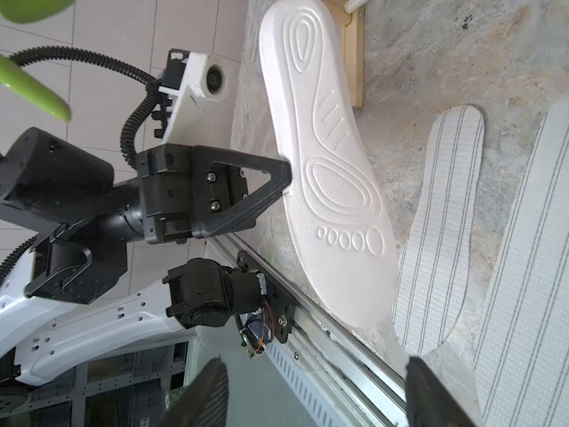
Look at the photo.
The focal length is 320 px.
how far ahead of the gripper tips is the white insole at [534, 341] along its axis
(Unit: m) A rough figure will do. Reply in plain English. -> 0.10 meters forward.
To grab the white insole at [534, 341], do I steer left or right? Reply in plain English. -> My answer: right.
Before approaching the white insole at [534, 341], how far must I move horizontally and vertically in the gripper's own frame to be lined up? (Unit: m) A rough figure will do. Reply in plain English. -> You'd move 0.16 meters right and 0.11 meters down.
